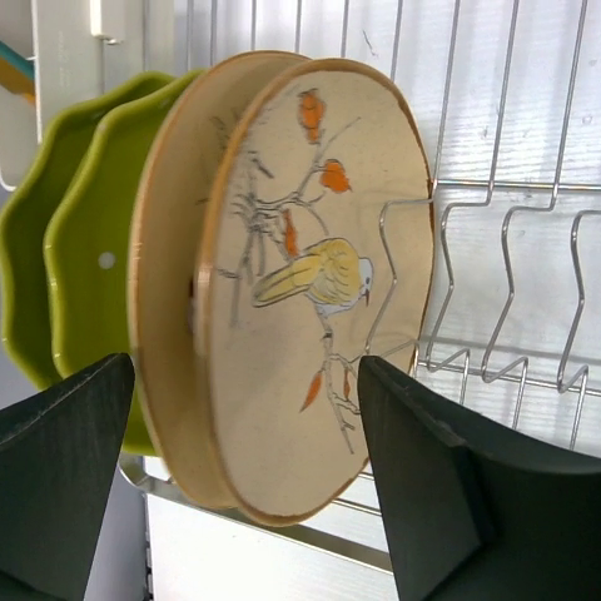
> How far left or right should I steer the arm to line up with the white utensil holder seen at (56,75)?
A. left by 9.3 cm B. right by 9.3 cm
A. left by 9.3 cm
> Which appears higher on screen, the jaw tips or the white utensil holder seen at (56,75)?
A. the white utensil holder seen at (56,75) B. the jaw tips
A. the white utensil holder seen at (56,75)
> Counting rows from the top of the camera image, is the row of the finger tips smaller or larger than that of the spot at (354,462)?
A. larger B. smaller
B. smaller
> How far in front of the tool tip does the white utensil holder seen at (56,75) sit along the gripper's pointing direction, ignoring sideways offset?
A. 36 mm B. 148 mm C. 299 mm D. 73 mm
B. 148 mm
